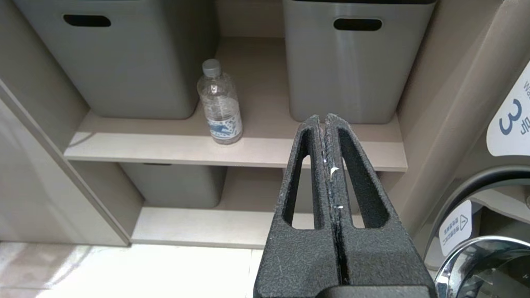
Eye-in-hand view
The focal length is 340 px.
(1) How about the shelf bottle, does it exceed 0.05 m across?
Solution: Yes.
